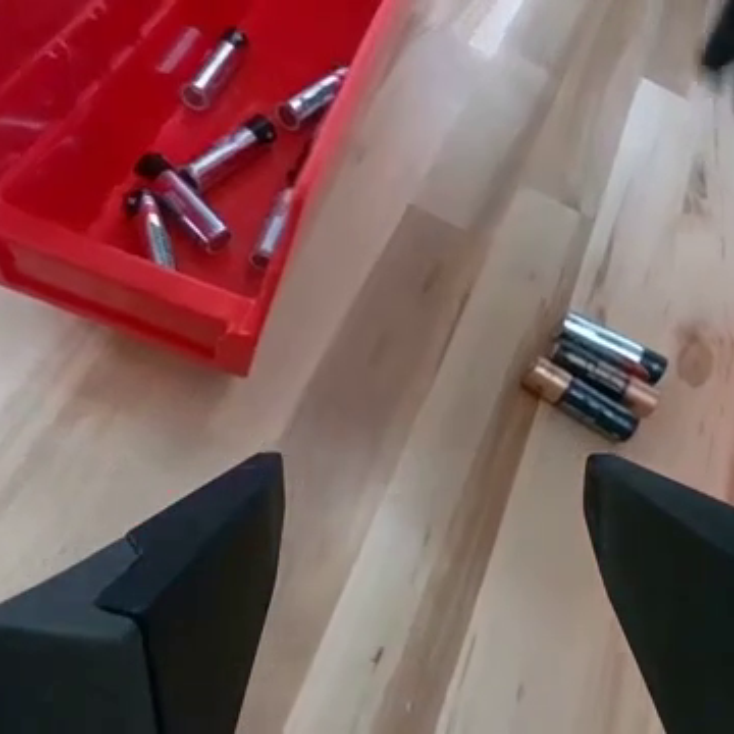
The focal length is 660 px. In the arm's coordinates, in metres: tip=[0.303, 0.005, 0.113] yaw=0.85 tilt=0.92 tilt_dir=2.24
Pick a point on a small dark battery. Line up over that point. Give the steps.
Small dark battery: pixel (549, 380)
Spot straight below the gripper: (326, 627)
Error right in the picture ≈ 0.086 m
Error up in the picture ≈ 0.098 m
Picture right, in the arm's axes = (cos(yaw), sin(yaw)) = (cos(0.85), sin(0.85)) = (0.660, 0.751)
Picture up, in the arm's axes = (-sin(yaw), cos(yaw)) = (-0.751, 0.660)
Move = error right · picture right + error up · picture up = 0.086 · (0.660, 0.751) + 0.098 · (-0.751, 0.660) = (-0.017, 0.129) m
Goal = tip + move = (0.303, 0.005) + (-0.017, 0.129) = (0.286, 0.134) m
Length of the move = √((-0.017)² + 0.129²) = 0.130 m
Lined up to begin with (within 0.02 m)? 0.130 ≥ 0.02, so no
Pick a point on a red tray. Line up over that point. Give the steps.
Red tray: pixel (56, 74)
Spot straight below the gripper: (326, 627)
Error right in the picture ≈ -0.108 m
Error up in the picture ≈ 0.150 m
Picture right, in the arm's axes = (cos(yaw), sin(yaw)) = (cos(0.85), sin(0.85)) = (0.660, 0.751)
Picture up, in the arm's axes = (-sin(yaw), cos(yaw)) = (-0.751, 0.660)
Move = error right · picture right + error up · picture up = -0.108 · (0.660, 0.751) + 0.150 · (-0.751, 0.660) = (-0.184, 0.018) m
Goal = tip + move = (0.303, 0.005) + (-0.184, 0.018) = (0.119, 0.023) m
Length of the move = √((-0.184)² + 0.018²) = 0.185 m
Lined up to begin with (within 0.02 m)? 0.185 ≥ 0.02, so no
